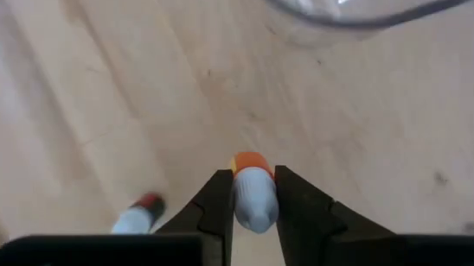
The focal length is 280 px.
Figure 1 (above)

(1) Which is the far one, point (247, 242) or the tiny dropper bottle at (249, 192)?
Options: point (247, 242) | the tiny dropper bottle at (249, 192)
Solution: point (247, 242)
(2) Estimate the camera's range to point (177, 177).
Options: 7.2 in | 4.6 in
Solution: 7.2 in
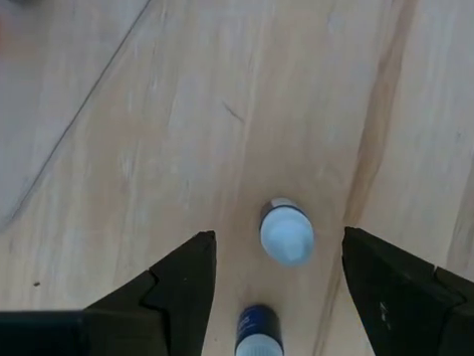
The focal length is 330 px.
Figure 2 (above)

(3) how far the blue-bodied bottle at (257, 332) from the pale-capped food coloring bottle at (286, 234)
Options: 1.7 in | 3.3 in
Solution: 1.7 in
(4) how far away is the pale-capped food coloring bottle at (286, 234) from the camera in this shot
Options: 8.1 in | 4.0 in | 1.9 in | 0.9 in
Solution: 4.0 in
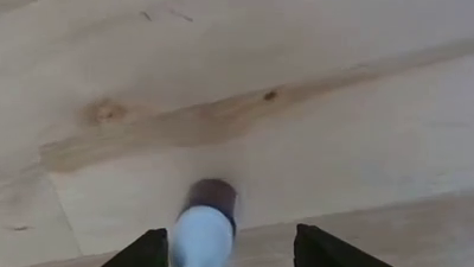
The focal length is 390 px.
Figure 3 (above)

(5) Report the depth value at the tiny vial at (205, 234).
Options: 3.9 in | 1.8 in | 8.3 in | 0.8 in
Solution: 3.9 in
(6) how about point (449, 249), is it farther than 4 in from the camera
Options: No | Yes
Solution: Yes
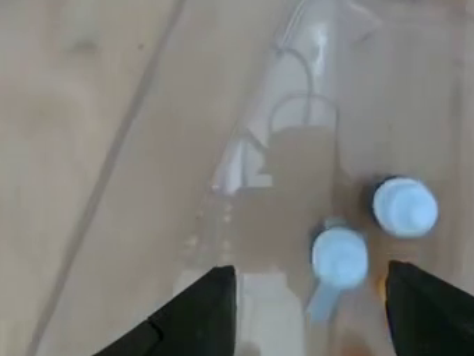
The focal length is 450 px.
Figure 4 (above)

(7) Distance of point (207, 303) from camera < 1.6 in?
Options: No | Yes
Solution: No
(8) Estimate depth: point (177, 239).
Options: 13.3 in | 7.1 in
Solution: 7.1 in
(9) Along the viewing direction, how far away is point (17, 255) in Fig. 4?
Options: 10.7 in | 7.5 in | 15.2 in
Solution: 7.5 in
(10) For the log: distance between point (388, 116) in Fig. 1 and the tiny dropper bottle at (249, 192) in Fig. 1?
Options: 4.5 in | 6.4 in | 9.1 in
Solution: 4.5 in
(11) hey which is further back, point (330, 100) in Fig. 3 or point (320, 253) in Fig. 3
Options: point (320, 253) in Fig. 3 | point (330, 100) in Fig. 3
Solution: point (330, 100) in Fig. 3
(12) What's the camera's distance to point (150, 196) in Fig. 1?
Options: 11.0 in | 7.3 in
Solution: 7.3 in
